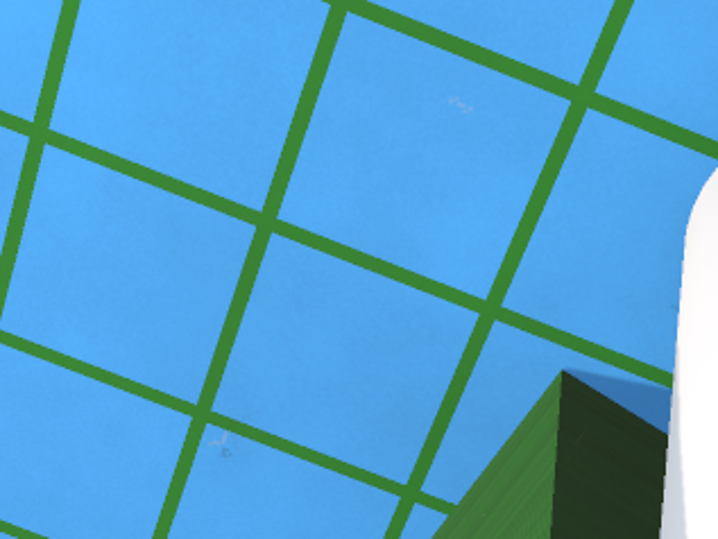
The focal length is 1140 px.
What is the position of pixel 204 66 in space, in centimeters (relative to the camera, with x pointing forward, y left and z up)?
(20.2, 2.7, 3.6)

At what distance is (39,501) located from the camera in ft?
0.815

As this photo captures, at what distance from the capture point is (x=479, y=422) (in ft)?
0.723

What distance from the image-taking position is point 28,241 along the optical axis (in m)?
0.224

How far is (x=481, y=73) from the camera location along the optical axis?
19.2 centimetres

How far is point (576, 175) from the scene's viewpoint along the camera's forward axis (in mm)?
196

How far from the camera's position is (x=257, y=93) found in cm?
20.2

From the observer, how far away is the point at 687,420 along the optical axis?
12.5 centimetres

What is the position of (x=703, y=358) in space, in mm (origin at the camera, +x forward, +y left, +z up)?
(130, -40, -11)

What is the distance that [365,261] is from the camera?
0.211 meters

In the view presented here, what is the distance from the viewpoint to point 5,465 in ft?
0.808
